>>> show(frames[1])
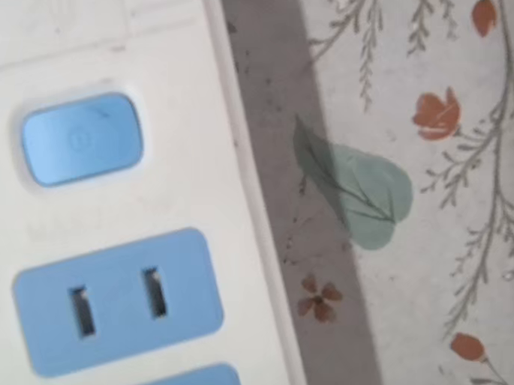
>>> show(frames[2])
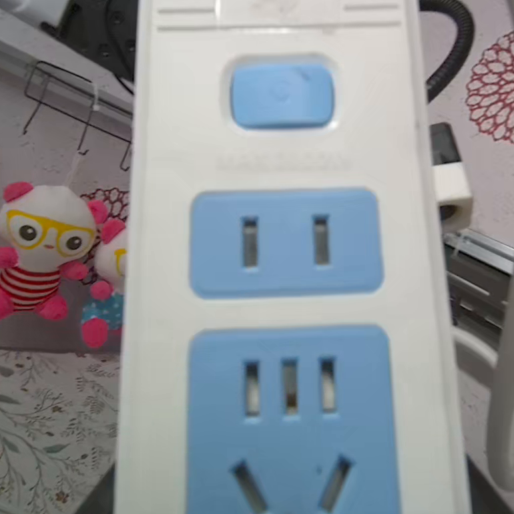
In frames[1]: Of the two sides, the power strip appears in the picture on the left.
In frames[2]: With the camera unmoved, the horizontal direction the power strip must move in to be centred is left.
